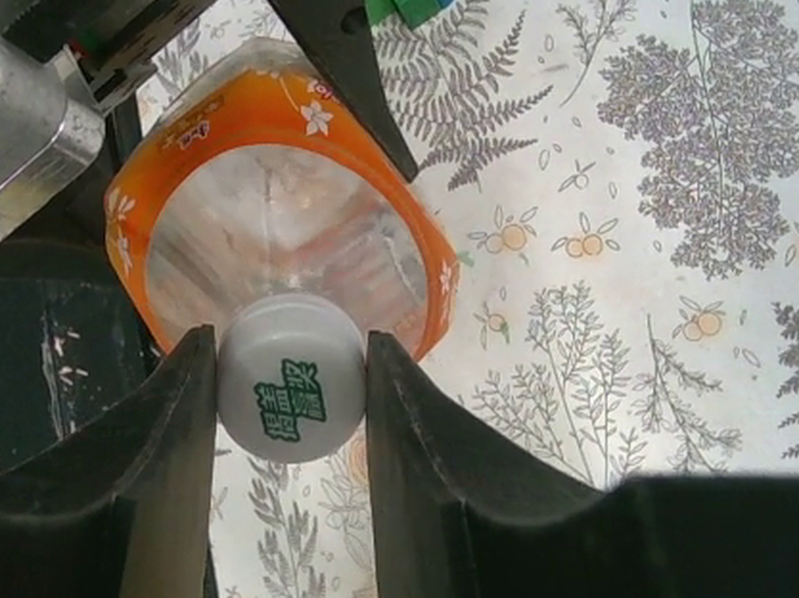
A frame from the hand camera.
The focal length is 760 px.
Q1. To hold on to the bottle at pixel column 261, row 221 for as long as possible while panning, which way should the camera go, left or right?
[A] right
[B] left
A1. B

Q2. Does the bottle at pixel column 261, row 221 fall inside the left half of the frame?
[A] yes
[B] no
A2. A

